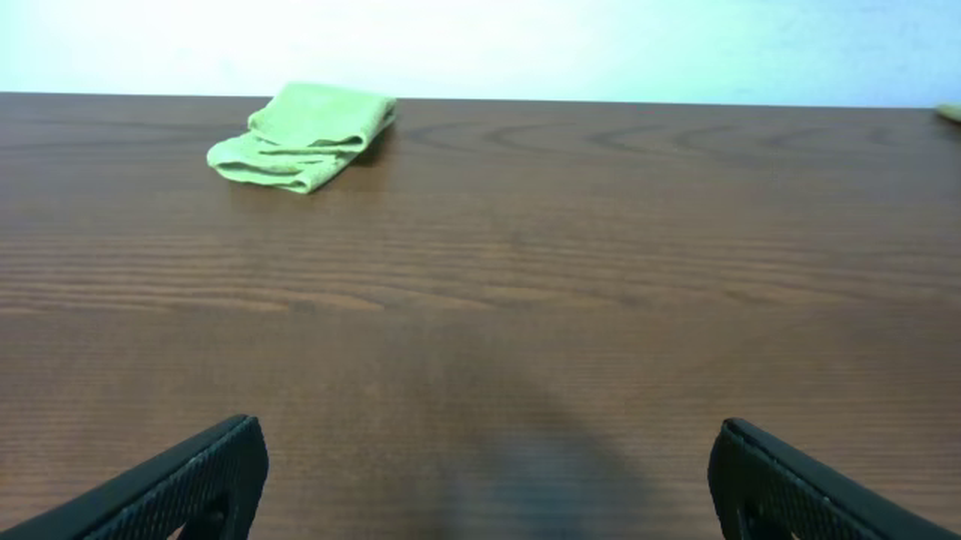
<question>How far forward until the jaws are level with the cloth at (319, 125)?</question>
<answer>Roughly 39.6 centimetres ahead of the tips.</answer>
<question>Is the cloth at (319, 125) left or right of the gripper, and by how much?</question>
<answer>That's 15.4 centimetres to the left.</answer>
